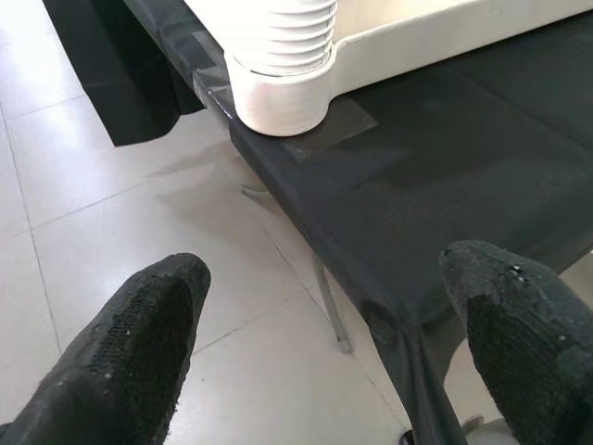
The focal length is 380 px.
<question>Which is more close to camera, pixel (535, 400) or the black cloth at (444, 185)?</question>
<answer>Pixel (535, 400).</answer>
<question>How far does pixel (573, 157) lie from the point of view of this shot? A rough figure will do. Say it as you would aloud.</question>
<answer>Twenty-seven centimetres.</answer>
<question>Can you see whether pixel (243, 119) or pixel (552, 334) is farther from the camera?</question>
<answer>Pixel (243, 119).</answer>
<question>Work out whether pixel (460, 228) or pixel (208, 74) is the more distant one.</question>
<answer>Pixel (208, 74).</answer>
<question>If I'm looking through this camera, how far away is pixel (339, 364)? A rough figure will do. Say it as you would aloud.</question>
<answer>Eighty-five centimetres.</answer>
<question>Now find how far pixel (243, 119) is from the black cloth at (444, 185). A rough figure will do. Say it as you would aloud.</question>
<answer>Fifteen centimetres.</answer>
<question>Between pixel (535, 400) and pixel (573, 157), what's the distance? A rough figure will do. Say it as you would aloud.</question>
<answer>Twenty-seven centimetres.</answer>
